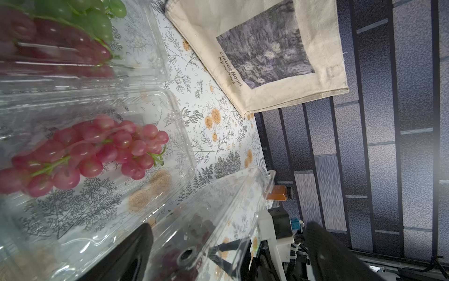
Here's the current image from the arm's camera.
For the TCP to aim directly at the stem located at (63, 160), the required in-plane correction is fifteen centimetres left and one centimetre up.
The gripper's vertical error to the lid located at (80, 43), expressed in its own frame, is ten centimetres up.
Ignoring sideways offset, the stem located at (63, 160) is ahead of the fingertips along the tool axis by six centimetres.
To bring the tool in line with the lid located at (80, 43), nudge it left.
